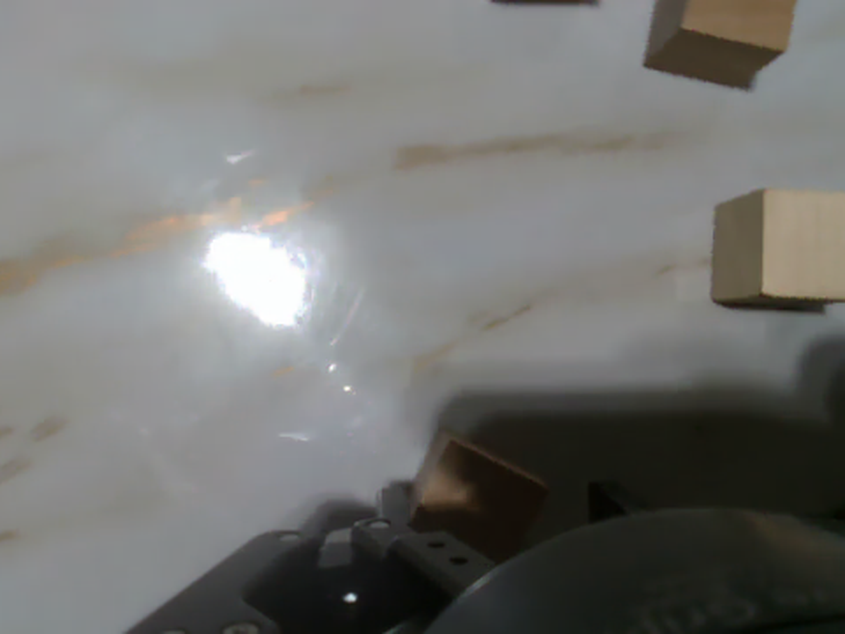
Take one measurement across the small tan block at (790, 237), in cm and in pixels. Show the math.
Physical size ≈ 3.1 cm
Endpoints: (789, 303), (792, 191)
Size in the image = √((792 − 789)² + (303 − 191)²) = 112 px
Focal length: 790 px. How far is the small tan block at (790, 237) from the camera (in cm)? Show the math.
Depth = focal length × physical size ÷ size in the image = 790 × 3.1 ÷ 112 = 21.9 cm
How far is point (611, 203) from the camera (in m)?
0.245
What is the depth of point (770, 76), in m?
0.248
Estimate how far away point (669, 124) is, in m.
0.247
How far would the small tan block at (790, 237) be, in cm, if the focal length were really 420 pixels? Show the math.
Depth = focal length × physical size ÷ size in the image = 420 × 3.1 ÷ 112 = 11.6 cm
